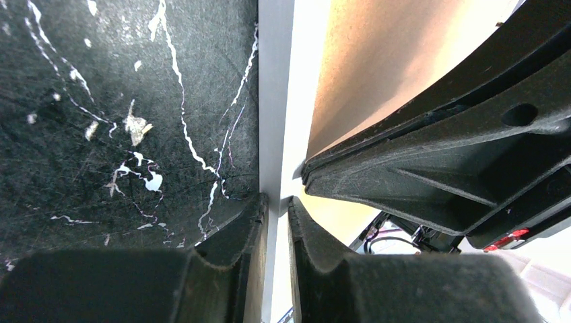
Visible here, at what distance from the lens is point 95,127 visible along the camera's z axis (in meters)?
0.071

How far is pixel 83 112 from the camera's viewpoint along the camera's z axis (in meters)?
0.067

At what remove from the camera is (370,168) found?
121mm

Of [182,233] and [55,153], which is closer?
[55,153]

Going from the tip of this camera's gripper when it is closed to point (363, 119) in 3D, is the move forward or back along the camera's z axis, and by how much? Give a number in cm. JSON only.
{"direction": "forward", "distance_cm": 2.2}

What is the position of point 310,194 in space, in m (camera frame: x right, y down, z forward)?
(0.013, 0.013, 0.132)

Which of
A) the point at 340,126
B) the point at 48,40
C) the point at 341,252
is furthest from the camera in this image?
the point at 340,126

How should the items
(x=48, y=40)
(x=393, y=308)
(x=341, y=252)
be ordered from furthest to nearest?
(x=341, y=252), (x=48, y=40), (x=393, y=308)

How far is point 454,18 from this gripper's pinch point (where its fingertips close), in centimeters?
16.7

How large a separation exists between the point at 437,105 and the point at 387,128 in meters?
0.020

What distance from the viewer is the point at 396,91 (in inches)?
7.24

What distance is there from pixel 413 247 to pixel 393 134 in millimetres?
496

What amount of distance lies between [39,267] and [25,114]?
0.139 ft

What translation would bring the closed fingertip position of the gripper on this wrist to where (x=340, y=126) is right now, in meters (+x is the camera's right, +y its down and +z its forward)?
(0.034, -0.037, 0.004)

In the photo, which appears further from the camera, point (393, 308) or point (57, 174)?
point (57, 174)

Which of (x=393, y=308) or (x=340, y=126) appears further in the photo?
(x=340, y=126)

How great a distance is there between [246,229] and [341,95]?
0.254ft

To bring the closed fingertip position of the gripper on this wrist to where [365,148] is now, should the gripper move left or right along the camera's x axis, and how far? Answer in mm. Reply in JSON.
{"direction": "right", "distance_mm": 38}

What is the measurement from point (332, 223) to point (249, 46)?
183 mm

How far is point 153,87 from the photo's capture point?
7.6 centimetres

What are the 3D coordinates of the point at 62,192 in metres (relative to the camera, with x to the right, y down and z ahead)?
(-0.056, 0.007, 0.073)

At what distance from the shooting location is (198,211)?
0.395ft

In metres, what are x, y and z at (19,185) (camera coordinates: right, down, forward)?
(-0.059, 0.005, 0.065)

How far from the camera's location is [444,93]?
0.375 ft

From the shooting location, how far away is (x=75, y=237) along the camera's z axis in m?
0.084

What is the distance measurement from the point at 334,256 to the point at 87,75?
0.071 meters

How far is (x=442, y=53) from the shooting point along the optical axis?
0.211m
